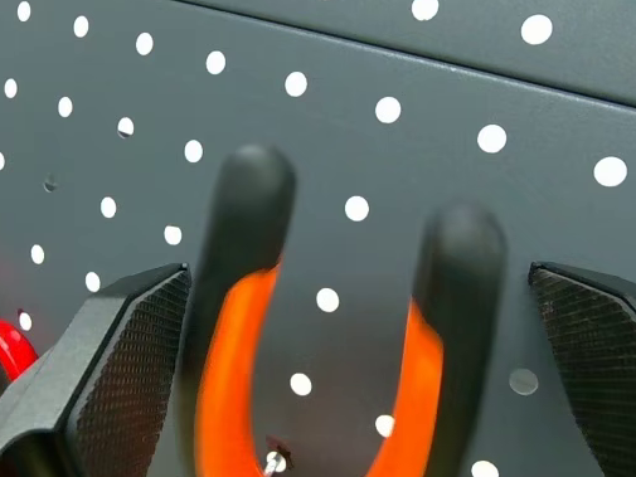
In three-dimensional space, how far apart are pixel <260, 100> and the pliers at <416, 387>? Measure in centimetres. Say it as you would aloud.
eight centimetres
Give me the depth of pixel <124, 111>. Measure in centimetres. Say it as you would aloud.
fourteen centimetres
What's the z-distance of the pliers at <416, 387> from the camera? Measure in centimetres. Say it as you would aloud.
eight centimetres
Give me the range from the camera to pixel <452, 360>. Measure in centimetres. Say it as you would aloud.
nine centimetres
